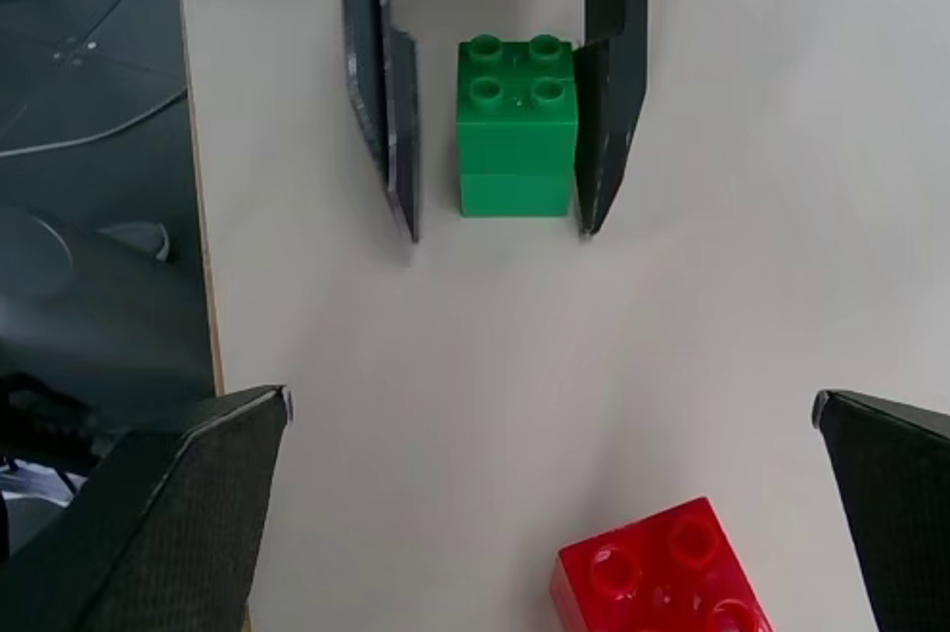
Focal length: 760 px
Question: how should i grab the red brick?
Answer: Turn the gripper to line up with its angled sides, then close gently on two opposite faces.

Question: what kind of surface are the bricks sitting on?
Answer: a plain, light-coloured tabletop

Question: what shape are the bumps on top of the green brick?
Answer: They're short round studs with hollow centres.

Question: How wide is the green brick at <518, 125>, for grasping purposes? Measure in cm.
Answer: 3.0 cm

Question: How far away from the viewer does the green brick at <518, 125> sit? Measure in cm.
Answer: 18.3 cm

